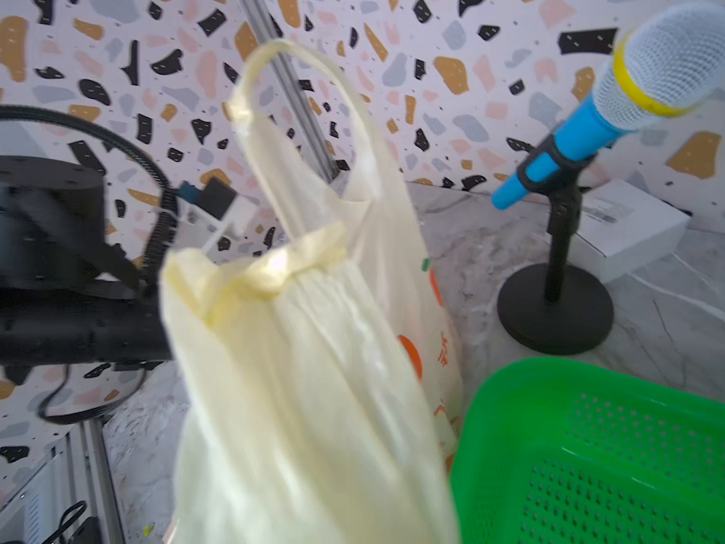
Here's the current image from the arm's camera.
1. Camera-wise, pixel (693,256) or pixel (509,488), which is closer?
The nearer one is pixel (509,488).
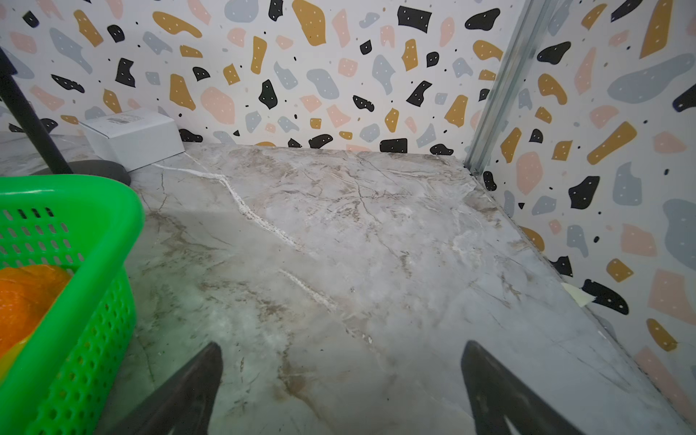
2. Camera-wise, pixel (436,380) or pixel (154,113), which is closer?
The nearer one is pixel (436,380).
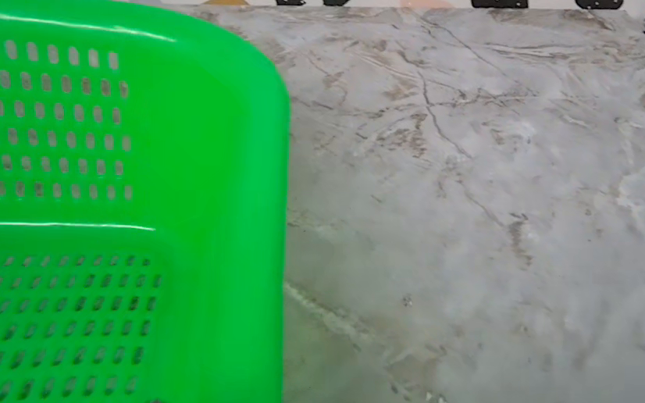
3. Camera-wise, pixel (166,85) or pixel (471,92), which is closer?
The nearer one is pixel (166,85).
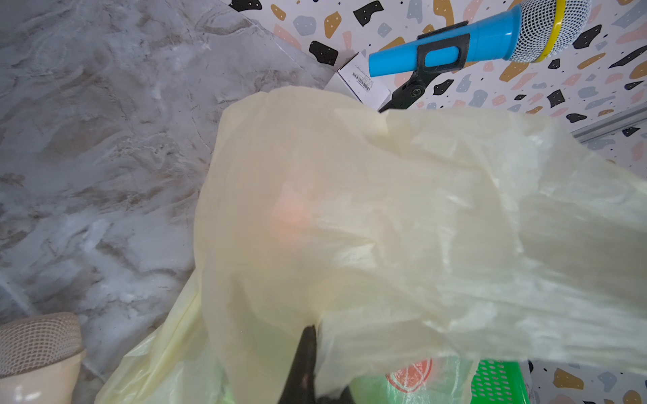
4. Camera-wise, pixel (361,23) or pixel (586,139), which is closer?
The nearer one is pixel (361,23).
